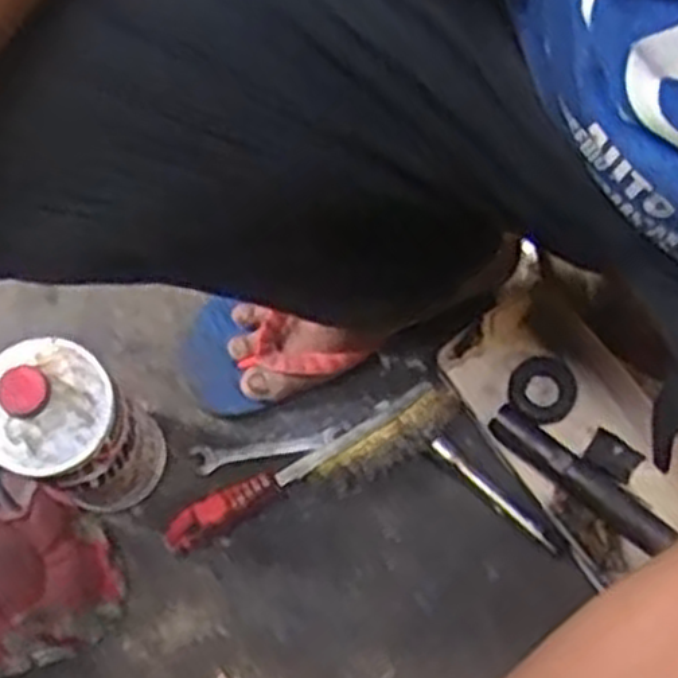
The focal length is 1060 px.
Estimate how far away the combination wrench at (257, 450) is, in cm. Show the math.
Opposite edges: (189, 454), (343, 431)
Real span across the view ≈ 12.1 cm
Apparent span = sqrt((343 - 189)^2 + (454 - 431)^2) = 156 px
Depth = focal length * real span / apparent span = 1060 * 12.1 / 156 = 82.2 cm
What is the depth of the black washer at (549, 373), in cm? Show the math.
Opposite edges: (507, 389), (577, 389)
Real span across the view ≈ 5.5 cm
Apparent span = 577 - 507 = 70 px
Depth = focal length * real span / apparent span = 1060 * 5.5 / 70 = 83.3 cm
